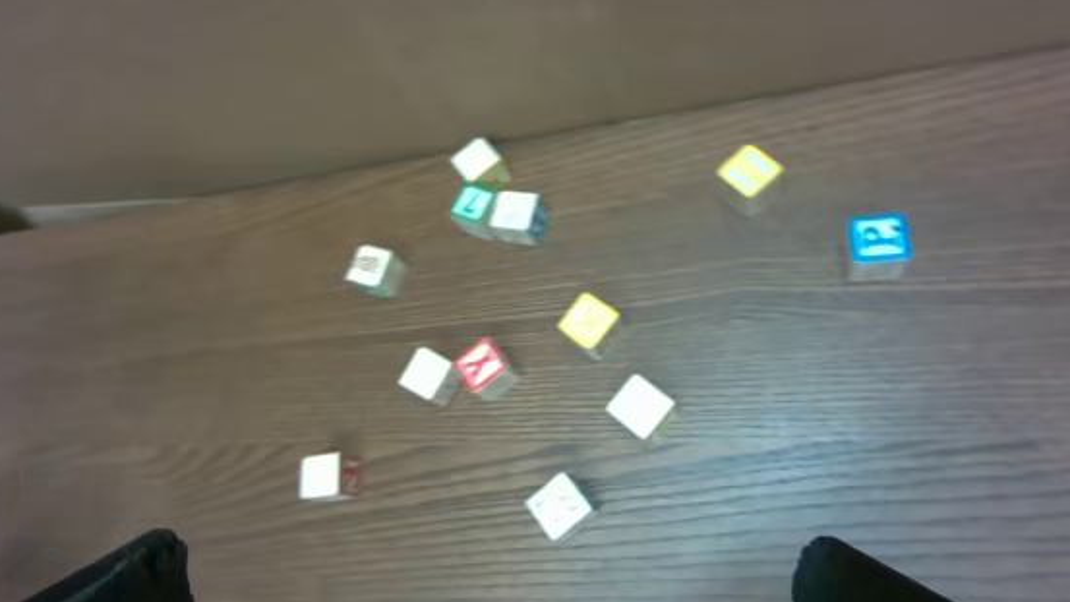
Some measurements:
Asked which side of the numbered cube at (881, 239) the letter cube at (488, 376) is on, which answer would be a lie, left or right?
right
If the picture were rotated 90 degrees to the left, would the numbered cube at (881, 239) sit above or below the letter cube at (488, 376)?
above
